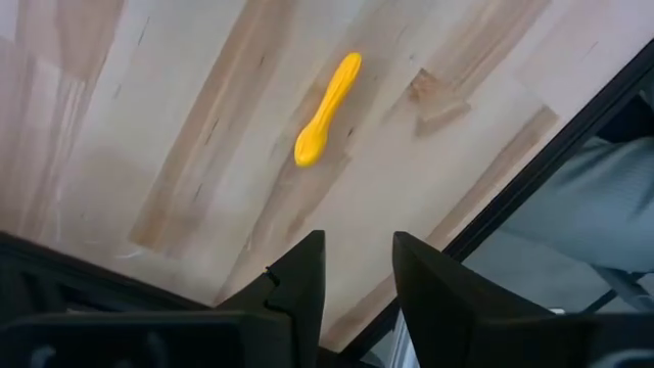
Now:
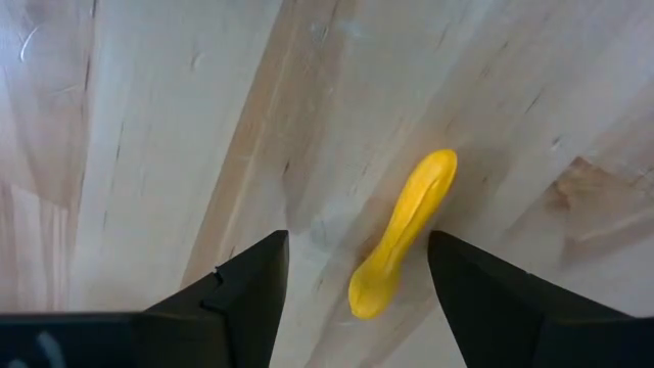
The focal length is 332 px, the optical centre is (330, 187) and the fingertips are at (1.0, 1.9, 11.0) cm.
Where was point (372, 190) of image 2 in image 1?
[313, 79]
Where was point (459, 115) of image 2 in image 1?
[363, 35]
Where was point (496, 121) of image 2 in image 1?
[382, 41]
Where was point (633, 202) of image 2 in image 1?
[448, 98]
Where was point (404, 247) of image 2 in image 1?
[328, 115]
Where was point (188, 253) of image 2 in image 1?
[180, 125]
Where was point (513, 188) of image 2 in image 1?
[391, 84]
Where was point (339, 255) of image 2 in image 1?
[289, 127]
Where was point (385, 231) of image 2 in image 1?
[319, 107]
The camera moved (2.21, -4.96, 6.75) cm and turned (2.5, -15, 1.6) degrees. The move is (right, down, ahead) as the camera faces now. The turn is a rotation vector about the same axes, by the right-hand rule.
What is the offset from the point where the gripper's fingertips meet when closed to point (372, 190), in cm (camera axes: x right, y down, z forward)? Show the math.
In image 1: (313, 79)
Lens distortion: small
With the camera's turn undone = (313, 79) rotated by (-2.5, 15, -1.6) degrees = (398, 92)
Disparity in y = 92 - 190 = -98 px
Pixels from centre = 92 - 187 = -95 px
Depth = (focal length * move down - pixels from centre * move ahead) / disparity = (332 * (-4.96) - (-95) * 6.75) / (-98) = (-1646.72 - (-641.25)) / (-98) = -1005.47 / (-98) = 10.3 cm
Right of the camera = (x - centre x) * depth / focal length = (372 - 330) * 10.3 / 332 = 1.3 cm
Down from the camera = (y - centre y) * depth / focal length = (190 - 187) * 10.3 / 332 = 0.1 cm
From the fingertips = (right, down, depth) - fingertips = (1.3, 0.1, 10.3) - (1.0, 1.9, 11.0) = (0.3, -1.8, -0.7) cm
If I closed now, would that point be between the fingertips? no
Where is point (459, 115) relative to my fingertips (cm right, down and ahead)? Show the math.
In image 1: (363, 35)
Lens distortion: small
With the camera's turn undone = (363, 35) rotated by (-2.5, 15, -1.6) degrees = (449, 42)
Disparity in y = 42 - 115 = -73 px
Pixels from centre = 42 - 187 = -145 px
Depth = (focal length * move down - pixels from centre * move ahead) / disparity = (332 * (-4.96) - (-145) * 6.75) / (-73) = (-1646.72 - (-978.75)) / (-73) = -667.97 / (-73) = 9.2 cm
Right of the camera = (x - centre x) * depth / focal length = (459 - 330) * 9.2 / 332 = 3.6 cm
Down from the camera = (y - centre y) * depth / focal length = (115 - 187) * 9.2 / 332 = -2.0 cm
From the fingertips = (right, down, depth) - fingertips = (3.6, -2.0, 9.2) - (1.0, 1.9, 11.0) = (2.6, -3.9, -1.8) cm
If I closed now, would that point be between the fingertips? no
